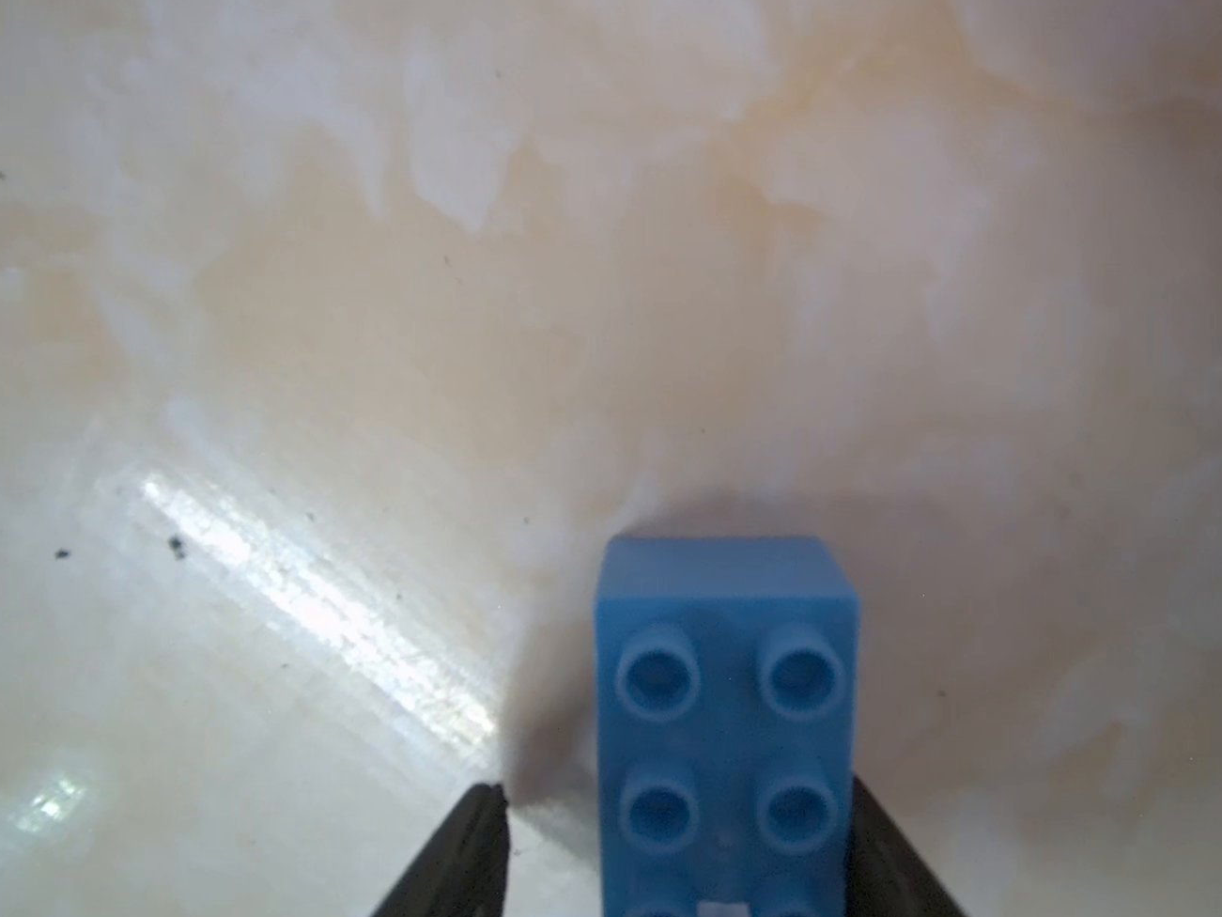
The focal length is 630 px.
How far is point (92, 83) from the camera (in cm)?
8.2
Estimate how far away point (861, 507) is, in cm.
9.1
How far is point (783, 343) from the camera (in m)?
0.087
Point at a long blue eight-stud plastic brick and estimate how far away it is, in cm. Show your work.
Position in the image: (726, 622)
Opposite edges: (599, 790), (850, 790)
Size in the image = 850 - 599 = 251 px
Physical size ~ 3.0 cm
Depth = focal length * physical size / size in the image = 630 * 3.0 / 251 = 7.5 cm
